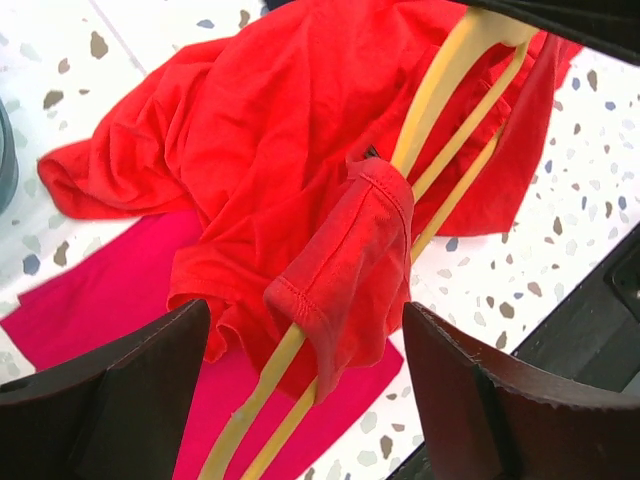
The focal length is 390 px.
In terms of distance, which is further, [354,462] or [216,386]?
[354,462]

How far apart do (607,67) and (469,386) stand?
1.755 feet

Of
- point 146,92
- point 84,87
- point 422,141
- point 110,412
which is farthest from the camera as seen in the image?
point 84,87

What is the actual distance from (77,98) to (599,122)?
53.5 centimetres

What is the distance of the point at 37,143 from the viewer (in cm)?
30.6

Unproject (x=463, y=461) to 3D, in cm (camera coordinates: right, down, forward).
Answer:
(3.0, 4.8, 8.5)

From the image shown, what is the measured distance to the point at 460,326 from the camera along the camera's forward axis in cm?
37.8

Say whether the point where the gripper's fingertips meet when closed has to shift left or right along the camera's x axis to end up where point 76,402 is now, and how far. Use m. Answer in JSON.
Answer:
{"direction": "left", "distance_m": 0.036}

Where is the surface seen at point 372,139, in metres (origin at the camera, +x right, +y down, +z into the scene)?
(0.041, -0.093, 0.350)

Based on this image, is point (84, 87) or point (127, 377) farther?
point (84, 87)

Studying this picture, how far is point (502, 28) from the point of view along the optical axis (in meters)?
0.15

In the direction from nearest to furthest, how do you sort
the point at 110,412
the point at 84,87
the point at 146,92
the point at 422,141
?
1. the point at 110,412
2. the point at 422,141
3. the point at 146,92
4. the point at 84,87

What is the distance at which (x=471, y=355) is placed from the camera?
0.296 ft

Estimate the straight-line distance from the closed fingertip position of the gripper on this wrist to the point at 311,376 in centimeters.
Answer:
4.6

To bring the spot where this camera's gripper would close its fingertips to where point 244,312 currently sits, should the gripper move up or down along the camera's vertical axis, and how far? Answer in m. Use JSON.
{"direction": "down", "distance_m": 0.027}

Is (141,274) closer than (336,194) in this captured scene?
Yes

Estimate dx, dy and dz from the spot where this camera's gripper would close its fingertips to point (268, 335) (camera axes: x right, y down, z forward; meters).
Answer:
(-0.036, 0.046, 0.149)

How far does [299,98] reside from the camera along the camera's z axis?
0.31 m

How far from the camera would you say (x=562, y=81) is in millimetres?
402

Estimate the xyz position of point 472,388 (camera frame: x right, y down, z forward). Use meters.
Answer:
(0.030, 0.030, 0.080)

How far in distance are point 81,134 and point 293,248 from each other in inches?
7.75

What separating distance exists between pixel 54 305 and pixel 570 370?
0.47 meters

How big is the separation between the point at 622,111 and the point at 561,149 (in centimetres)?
10.5

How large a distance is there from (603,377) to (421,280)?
0.23 meters

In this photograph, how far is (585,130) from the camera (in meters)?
0.44

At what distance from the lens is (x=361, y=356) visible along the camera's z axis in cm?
19.1

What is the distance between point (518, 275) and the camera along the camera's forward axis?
15.69 inches
